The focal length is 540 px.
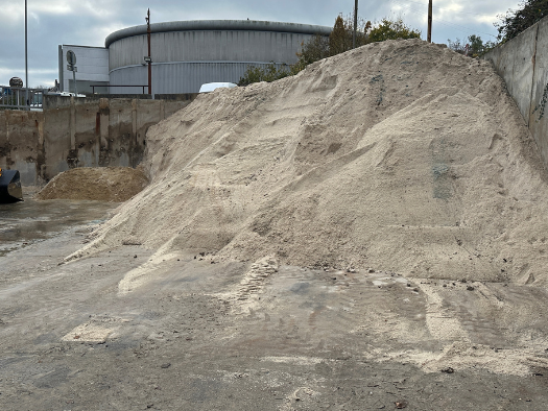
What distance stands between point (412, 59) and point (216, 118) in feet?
19.6

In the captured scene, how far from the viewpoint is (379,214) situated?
23.3 feet

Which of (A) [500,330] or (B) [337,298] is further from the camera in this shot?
(B) [337,298]

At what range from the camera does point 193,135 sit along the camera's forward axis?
14.6 metres

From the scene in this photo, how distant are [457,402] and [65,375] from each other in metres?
2.54

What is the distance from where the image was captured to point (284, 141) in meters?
10.3

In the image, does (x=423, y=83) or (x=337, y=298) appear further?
(x=423, y=83)

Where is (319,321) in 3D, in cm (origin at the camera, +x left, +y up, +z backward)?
(-40, -101, -465)

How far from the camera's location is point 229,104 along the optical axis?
14.7 meters

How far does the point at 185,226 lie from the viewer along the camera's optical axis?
795 centimetres

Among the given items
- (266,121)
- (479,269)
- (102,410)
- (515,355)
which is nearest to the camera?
(102,410)

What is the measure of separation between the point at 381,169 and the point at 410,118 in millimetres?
1538

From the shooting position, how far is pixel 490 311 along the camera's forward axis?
4.90 m

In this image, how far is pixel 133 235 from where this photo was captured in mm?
8425

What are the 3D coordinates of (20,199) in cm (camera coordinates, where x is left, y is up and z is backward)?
(706, 16, -1480)

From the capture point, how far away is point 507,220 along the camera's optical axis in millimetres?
6808

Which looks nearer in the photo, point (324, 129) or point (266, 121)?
point (324, 129)

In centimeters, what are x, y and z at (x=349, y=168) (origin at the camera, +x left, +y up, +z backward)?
(-113, 56, -811)

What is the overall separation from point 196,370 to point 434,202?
4.63 meters

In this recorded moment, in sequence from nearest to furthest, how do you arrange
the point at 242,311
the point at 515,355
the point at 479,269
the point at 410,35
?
the point at 515,355 < the point at 242,311 < the point at 479,269 < the point at 410,35

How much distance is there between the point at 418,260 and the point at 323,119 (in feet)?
14.5

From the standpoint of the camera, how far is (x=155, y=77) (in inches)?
1532

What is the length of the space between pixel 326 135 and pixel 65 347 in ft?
20.2
